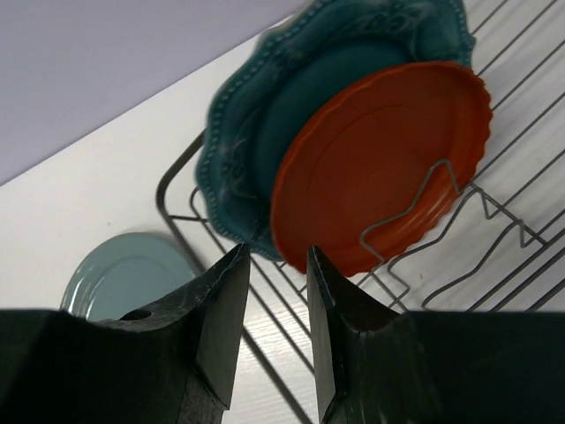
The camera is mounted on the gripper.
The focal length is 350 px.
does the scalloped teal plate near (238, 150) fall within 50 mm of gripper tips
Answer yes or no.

no

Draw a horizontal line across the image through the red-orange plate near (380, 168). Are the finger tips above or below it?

below

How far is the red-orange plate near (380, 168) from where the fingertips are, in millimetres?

125 mm

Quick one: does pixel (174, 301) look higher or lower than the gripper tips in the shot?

lower

